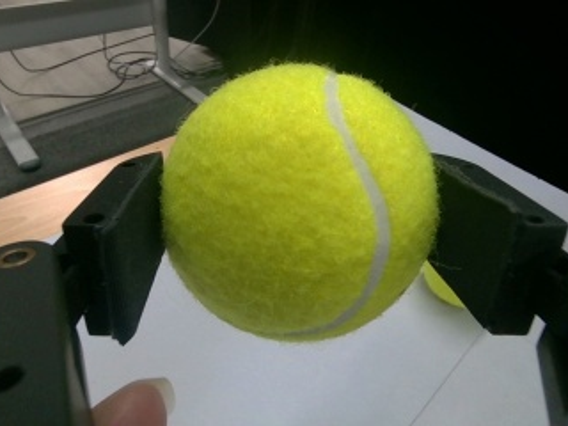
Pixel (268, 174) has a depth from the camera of 7.9 cm.
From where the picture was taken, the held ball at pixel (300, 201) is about 7.9 cm away.
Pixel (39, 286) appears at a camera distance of 6.4 cm.
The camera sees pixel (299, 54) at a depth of 153.2 cm.
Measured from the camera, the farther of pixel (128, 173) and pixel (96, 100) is pixel (96, 100).
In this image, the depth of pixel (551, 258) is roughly 7.9 cm.
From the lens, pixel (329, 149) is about 7.8 cm away.
